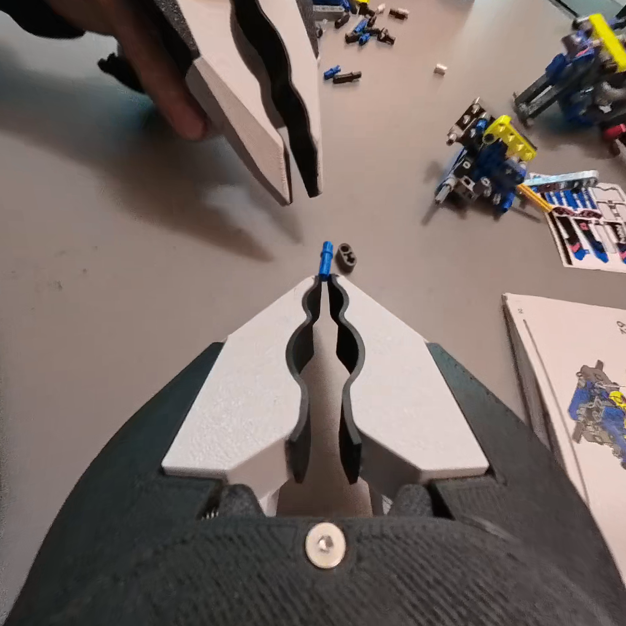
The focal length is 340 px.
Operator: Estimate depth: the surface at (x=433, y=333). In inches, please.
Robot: around 7.2 inches
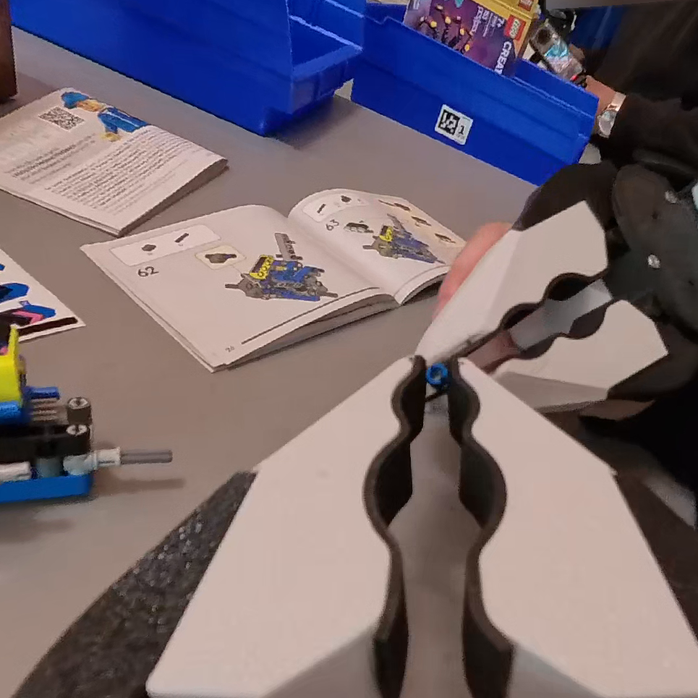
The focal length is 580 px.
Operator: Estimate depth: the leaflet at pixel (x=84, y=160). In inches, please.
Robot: around 15.2 inches
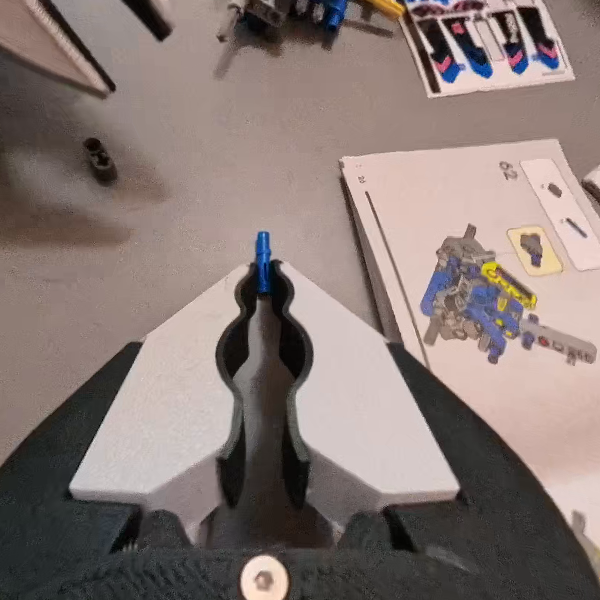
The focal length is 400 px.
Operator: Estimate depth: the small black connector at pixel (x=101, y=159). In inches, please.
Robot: around 5.9 inches
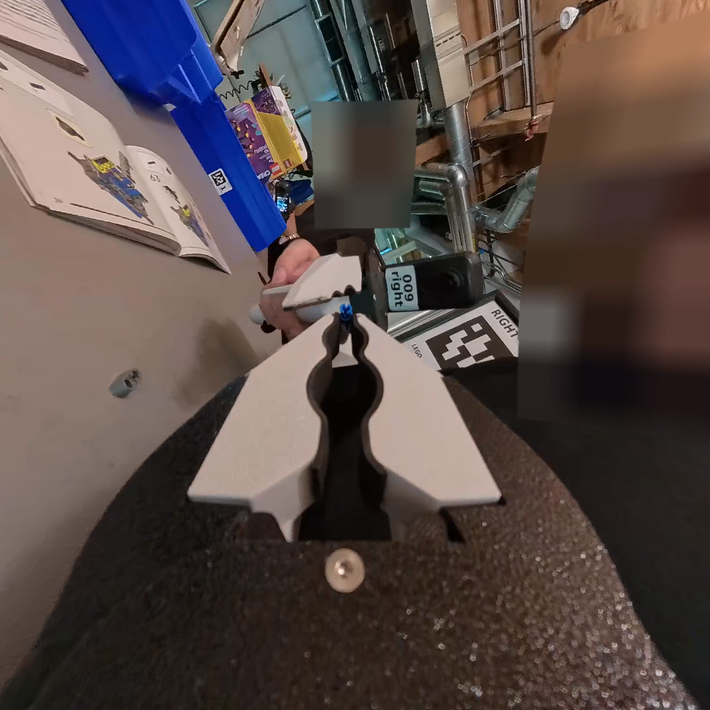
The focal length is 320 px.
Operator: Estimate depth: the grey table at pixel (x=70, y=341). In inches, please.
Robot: around 5.4 inches
